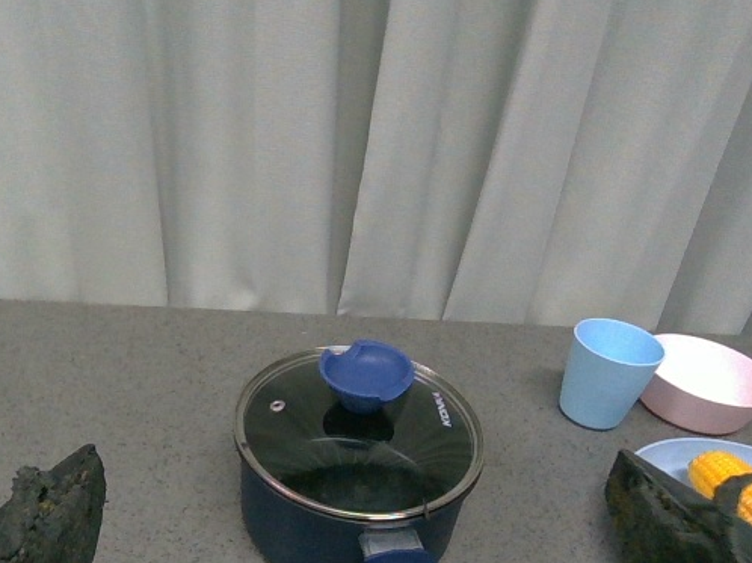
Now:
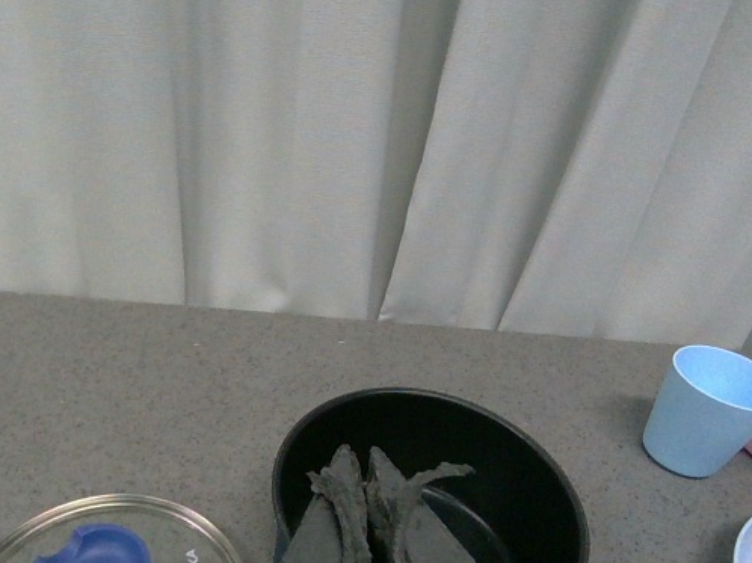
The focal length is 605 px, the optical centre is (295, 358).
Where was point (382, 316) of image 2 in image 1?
[340, 310]
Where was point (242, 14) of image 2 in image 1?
[207, 58]
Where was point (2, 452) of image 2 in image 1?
[12, 424]
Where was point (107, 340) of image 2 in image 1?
[100, 336]
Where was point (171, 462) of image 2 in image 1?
[156, 428]
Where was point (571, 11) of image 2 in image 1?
[477, 48]
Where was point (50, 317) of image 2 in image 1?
[50, 319]
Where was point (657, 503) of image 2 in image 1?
[567, 450]
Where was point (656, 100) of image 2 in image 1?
[551, 118]
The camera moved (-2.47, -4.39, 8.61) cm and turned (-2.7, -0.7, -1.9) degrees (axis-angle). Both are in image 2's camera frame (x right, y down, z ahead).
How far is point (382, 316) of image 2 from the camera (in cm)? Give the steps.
In image 1: (340, 310)
Lens distortion: small
Without the rotation = (340, 310) rotated by (2.7, 0.7, 1.9) degrees = (350, 283)
Disparity in y = 283 - 316 = -33 px
Pixels from centre = 283 - 358 = -75 px
Depth = (focal length × move down - pixels from centre × move ahead) / disparity = (605 × (-4.39) - (-75) × 8.61) / (-33) = (-2655.95 - (-645.75)) / (-33) = -2010.2 / (-33) = 60.9 cm
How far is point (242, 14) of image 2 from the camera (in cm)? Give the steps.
In image 1: (207, 58)
Lens distortion: small
Without the rotation = (207, 58) rotated by (2.7, 0.7, 1.9) degrees = (223, 19)
Disparity in x = 223 - 242 = -19 px
Pixels from centre = 223 - 295 = -72 px
Depth = (focal length × move right - pixels from centre × move ahead) / disparity = (605 × (-2.47) - (-72) × 8.61) / (-19) = (-1494.35 - (-619.92)) / (-19) = -874.43 / (-19) = 46.0 cm
